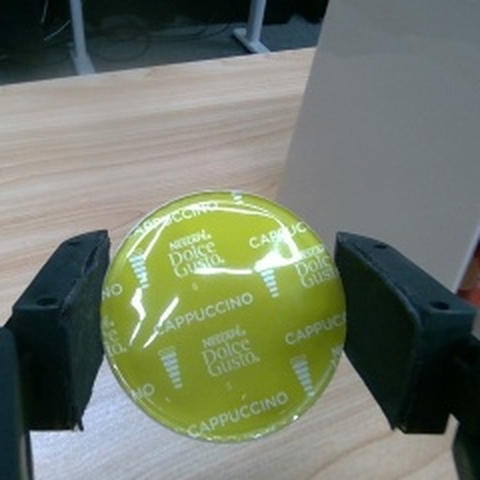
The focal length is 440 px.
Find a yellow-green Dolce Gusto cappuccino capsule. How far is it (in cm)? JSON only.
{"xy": [225, 313], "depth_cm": 8.2}
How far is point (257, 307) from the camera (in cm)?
8.3
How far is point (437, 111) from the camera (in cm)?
13.9
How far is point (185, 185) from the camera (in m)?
0.282
